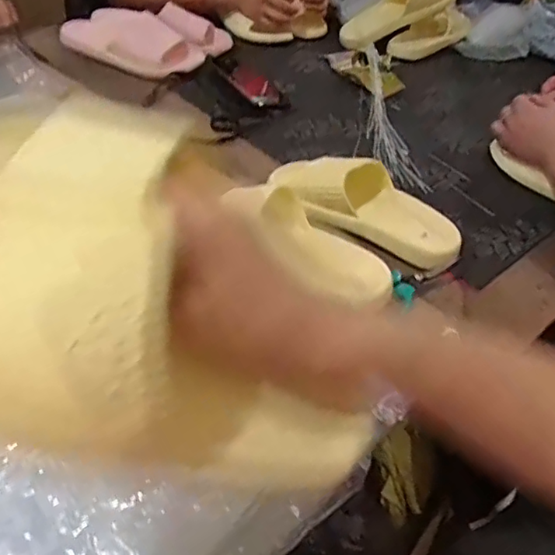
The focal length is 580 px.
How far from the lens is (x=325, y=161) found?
0.73 m

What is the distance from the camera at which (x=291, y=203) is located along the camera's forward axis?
2.024ft

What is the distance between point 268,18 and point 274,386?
1.02m

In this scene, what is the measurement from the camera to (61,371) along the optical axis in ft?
0.69

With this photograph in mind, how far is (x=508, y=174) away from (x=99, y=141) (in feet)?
2.35

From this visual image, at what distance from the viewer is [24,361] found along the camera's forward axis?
20.7 cm

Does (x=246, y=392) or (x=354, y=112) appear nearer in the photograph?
(x=246, y=392)

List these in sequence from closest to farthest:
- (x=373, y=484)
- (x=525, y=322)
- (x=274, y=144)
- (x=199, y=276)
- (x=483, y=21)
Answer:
(x=199, y=276), (x=525, y=322), (x=274, y=144), (x=373, y=484), (x=483, y=21)

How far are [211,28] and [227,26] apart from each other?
0.12 metres

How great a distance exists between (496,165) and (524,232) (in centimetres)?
17.0

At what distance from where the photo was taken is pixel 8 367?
20.6 centimetres

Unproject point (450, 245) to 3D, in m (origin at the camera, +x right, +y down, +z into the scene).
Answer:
(0.199, -0.037, 0.666)

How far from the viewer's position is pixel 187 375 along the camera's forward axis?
0.871 ft

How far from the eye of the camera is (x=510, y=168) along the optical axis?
85.3 centimetres

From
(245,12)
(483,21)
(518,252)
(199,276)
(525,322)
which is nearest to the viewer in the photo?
(199,276)

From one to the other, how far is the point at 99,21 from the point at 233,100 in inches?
13.72

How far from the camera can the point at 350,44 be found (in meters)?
1.15

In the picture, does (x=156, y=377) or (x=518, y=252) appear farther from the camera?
(x=518, y=252)

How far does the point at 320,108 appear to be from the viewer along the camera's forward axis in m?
0.95

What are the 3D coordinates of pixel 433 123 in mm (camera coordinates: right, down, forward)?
(270, -266, 1003)

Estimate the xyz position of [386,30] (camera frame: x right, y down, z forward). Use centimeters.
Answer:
(22.2, -50.3, 117.4)

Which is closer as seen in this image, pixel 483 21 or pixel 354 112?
pixel 354 112

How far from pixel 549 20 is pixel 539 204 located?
0.68 m
